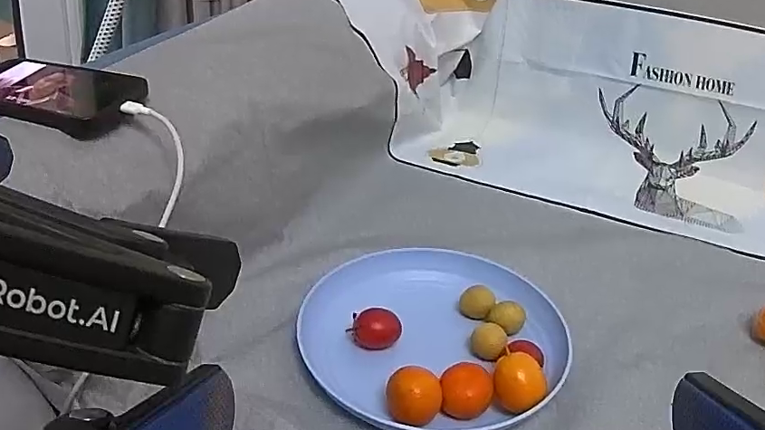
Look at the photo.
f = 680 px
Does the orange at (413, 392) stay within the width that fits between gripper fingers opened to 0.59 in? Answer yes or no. no
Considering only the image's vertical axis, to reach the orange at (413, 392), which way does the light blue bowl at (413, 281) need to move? down
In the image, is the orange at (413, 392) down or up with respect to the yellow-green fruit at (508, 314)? down
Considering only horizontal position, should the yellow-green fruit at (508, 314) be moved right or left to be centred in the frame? left
